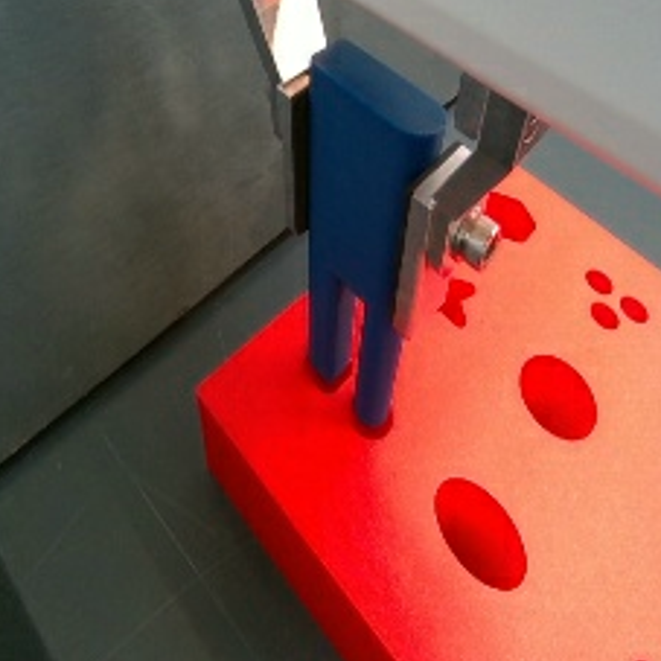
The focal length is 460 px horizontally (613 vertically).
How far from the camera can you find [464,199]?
0.105m

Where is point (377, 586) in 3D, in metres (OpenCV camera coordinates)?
(0.016, 0.066, 0.154)

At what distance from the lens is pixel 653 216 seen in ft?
1.232

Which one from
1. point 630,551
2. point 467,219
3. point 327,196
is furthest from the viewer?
point 630,551

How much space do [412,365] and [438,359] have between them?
0.013m

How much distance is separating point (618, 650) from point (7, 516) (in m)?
0.247

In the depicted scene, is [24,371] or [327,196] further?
[24,371]

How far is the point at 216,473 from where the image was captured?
211 millimetres

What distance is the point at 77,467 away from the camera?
213 millimetres

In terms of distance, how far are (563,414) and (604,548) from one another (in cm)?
6.3

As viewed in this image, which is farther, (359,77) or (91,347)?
(91,347)

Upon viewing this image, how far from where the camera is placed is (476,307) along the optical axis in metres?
0.226

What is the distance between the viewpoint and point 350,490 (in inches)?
6.71

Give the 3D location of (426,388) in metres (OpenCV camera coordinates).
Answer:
(0.042, 0.019, 0.198)

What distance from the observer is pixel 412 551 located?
16.1 centimetres

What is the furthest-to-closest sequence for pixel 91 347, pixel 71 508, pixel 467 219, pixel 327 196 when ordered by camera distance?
pixel 91 347, pixel 71 508, pixel 327 196, pixel 467 219

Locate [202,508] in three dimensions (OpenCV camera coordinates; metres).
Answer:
(-0.060, 0.062, 0.210)

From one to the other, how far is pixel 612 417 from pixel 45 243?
26.8 centimetres

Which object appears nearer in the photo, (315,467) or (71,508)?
(315,467)

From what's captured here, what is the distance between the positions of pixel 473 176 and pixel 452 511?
119 millimetres

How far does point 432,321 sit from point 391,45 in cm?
22.0

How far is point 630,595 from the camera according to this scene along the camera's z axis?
16.2 cm

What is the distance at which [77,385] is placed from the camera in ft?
0.729
